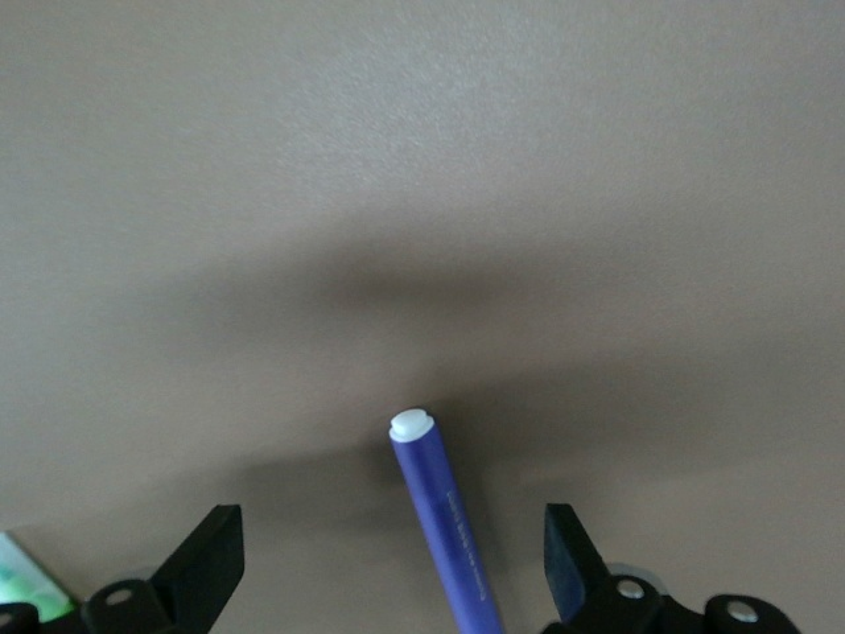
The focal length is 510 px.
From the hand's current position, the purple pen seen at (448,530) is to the right.
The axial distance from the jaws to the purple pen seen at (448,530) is 0.6 cm.
